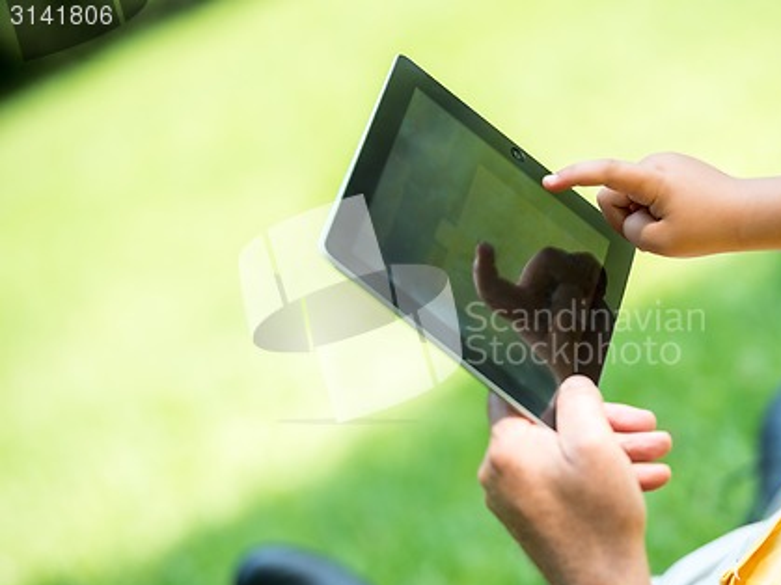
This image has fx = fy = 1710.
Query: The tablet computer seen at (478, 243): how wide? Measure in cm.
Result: about 15.1cm
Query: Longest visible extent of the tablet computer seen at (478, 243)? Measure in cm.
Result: about 25.8cm
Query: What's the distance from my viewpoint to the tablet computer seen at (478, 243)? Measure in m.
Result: about 1.281m
